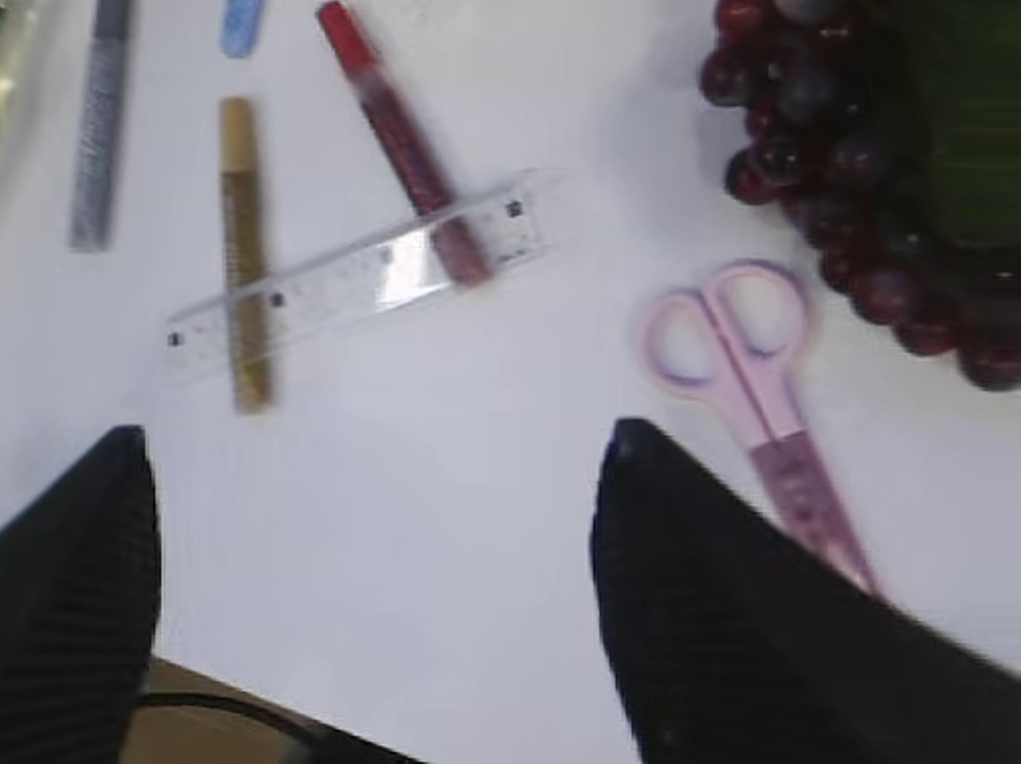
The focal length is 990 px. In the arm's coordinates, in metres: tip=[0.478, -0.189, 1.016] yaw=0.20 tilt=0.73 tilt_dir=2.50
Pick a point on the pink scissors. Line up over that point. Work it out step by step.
Pink scissors: pixel (763, 390)
Going straight down, the gripper lands at: (713, 376)
Offset right in the picture ≈ 0.015 m
Offset up in the picture ≈ -0.004 m
Picture right, in the arm's axes = (cos(yaw), sin(yaw)) = (cos(0.20), sin(0.20)) = (0.980, 0.199)
Picture up, in the arm's axes = (-sin(yaw), cos(yaw)) = (-0.199, 0.980)
Move = offset right * picture right + offset up * picture up = 0.015 * (0.980, 0.199) + (-0.004) * (-0.199, 0.980) = (0.015, -0.001) m
Goal = tip + move = (0.478, -0.189) + (0.015, -0.001) = (0.493, -0.190) m
Length of the move = sqrt(0.015^2 + (-0.001)^2) = 0.015 m
Lined up before moving (within 0.02 m)? 0.015 < 0.02, so yes
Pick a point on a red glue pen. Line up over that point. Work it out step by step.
Red glue pen: pixel (404, 146)
Going straight down, the gripper lands at: (713, 376)
Offset right in the picture ≈ -0.106 m
Offset up in the picture ≈ 0.083 m
Picture right, in the arm's axes = (cos(yaw), sin(yaw)) = (cos(0.20), sin(0.20)) = (0.980, 0.199)
Picture up, in the arm's axes = (-sin(yaw), cos(yaw)) = (-0.199, 0.980)
Move = offset right * picture right + offset up * picture up = -0.106 * (0.980, 0.199) + 0.083 * (-0.199, 0.980) = (-0.120, 0.060) m
Goal = tip + move = (0.478, -0.189) + (-0.120, 0.060) = (0.358, -0.129) m
Length of the move = sqrt((-0.120)^2 + 0.060^2) = 0.134 m
Lined up before moving (within 0.02 m)? 0.134 >= 0.02, so no
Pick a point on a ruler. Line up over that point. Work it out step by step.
Ruler: pixel (360, 279)
Going straight down, the gripper lands at: (713, 376)
Offset right in the picture ≈ -0.126 m
Offset up in the picture ≈ 0.034 m
Picture right, in the arm's axes = (cos(yaw), sin(yaw)) = (cos(0.20), sin(0.20)) = (0.980, 0.199)
Picture up, in the arm's axes = (-sin(yaw), cos(yaw)) = (-0.199, 0.980)
Move = offset right * picture right + offset up * picture up = -0.126 * (0.980, 0.199) + 0.034 * (-0.199, 0.980) = (-0.130, 0.008) m
Goal = tip + move = (0.478, -0.189) + (-0.130, 0.008) = (0.348, -0.181) m
Length of the move = sqrt((-0.130)^2 + 0.008^2) = 0.130 m
Lined up before moving (within 0.02 m)? 0.130 >= 0.02, so no
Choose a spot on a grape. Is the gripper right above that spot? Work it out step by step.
Grape: pixel (870, 130)
Going straight down, the gripper lands at: (713, 376)
Offset right in the picture ≈ 0.048 m
Offset up in the picture ≈ 0.069 m
Picture right, in the arm's axes = (cos(yaw), sin(yaw)) = (cos(0.20), sin(0.20)) = (0.980, 0.199)
Picture up, in the arm's axes = (-sin(yaw), cos(yaw)) = (-0.199, 0.980)
Move = offset right * picture right + offset up * picture up = 0.048 * (0.980, 0.199) + 0.069 * (-0.199, 0.980) = (0.033, 0.077) m
Goal = tip + move = (0.478, -0.189) + (0.033, 0.077) = (0.511, -0.112) m
Length of the move = sqrt(0.033^2 + 0.077^2) = 0.084 m
Lined up (within 0.02 m)? 0.084 >= 0.02, so no
